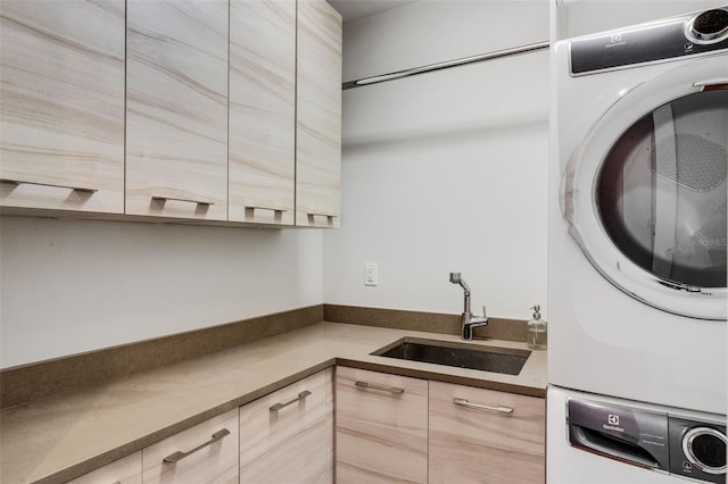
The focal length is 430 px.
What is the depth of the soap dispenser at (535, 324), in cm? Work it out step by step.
Edge pixels: (537, 304), (537, 349)
Actual size ~ 18.2 cm
Size in pixels = 349 - 304 = 45 px
Depth = focal length * actual size / size in pixels = 430 * 18.2 / 45 = 173.9 cm
